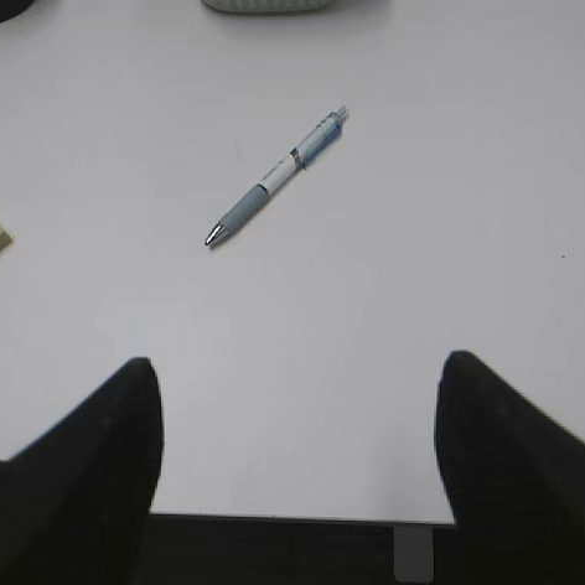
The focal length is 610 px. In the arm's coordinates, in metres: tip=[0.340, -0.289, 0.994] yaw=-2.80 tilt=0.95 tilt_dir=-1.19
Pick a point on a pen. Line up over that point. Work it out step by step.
Pen: pixel (326, 133)
Going straight down, the gripper lands at: (320, 539)
Gap right in the picture ≈ 0.011 m
Gap up in the picture ≈ 0.253 m
Picture right, in the arm's axes = (cos(yaw), sin(yaw)) = (cos(-2.80), sin(-2.80)) = (-0.942, -0.335)
Picture up, in the arm's axes = (-sin(yaw), cos(yaw)) = (0.335, -0.942)
Move = gap right × picture right + gap up × picture up = 0.011 × (-0.942, -0.335) + 0.253 × (0.335, -0.942) = (0.074, -0.242) m
Goal = tip + move = (0.340, -0.289) + (0.074, -0.242) = (0.414, -0.531) m
Distance to move = √(0.074² + (-0.242)²) = 0.253 m
Lined up already (within 0.02 m)? 0.253 ≥ 0.02, so no
